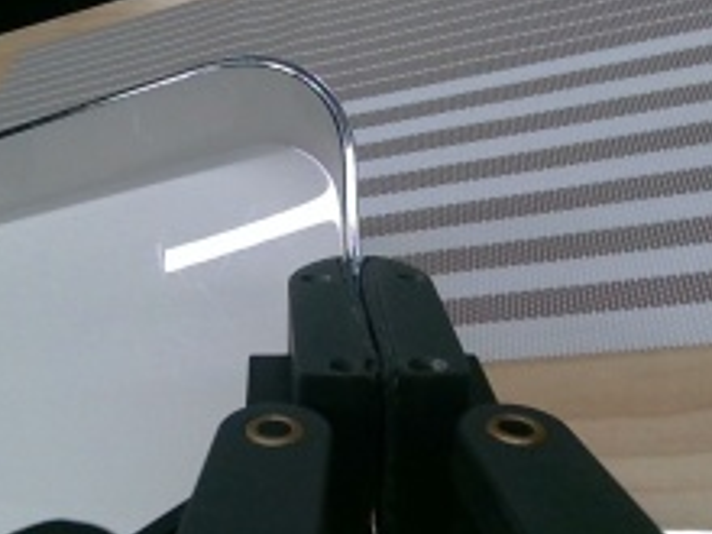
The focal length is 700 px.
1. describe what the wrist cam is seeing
A black two-fingered gripper is closed at the rim of a shiny, tray-like object, with a striped woven mat on a light wooden surface behind it.
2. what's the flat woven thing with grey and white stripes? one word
placemat
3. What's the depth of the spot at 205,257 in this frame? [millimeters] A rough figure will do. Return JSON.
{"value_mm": 166}
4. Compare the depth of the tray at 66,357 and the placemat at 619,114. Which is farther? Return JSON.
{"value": "placemat"}
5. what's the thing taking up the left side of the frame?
a shiny, pale tray-like object with a rounded corner
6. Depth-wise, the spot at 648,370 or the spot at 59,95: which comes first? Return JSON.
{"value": "spot at 648,370"}
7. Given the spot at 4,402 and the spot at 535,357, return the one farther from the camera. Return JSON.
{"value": "spot at 535,357"}
